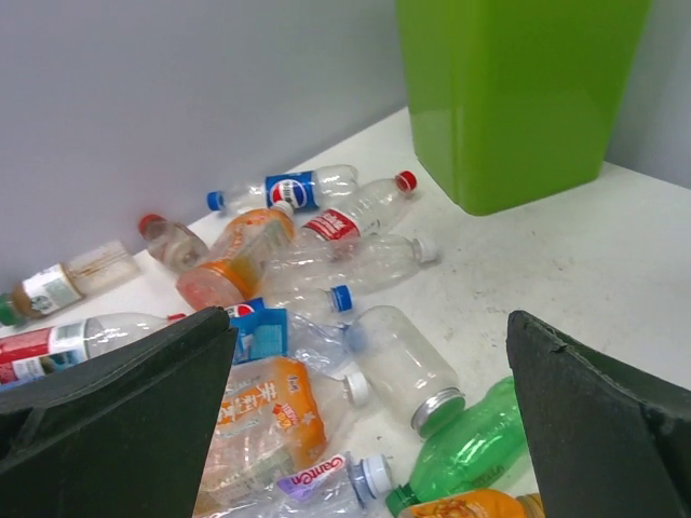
- Suppose this picture is shown in a mirrored, selfie-style preview. Does the green bottle at (472, 444) appear on the right or left side of the crushed orange-labelled bottle at (263, 416)?
- left
- For an arm entering from the right edge of the camera's view, which of the crushed orange-labelled bottle at (263, 416) or the green bottle at (472, 444) is first in line?
- the green bottle
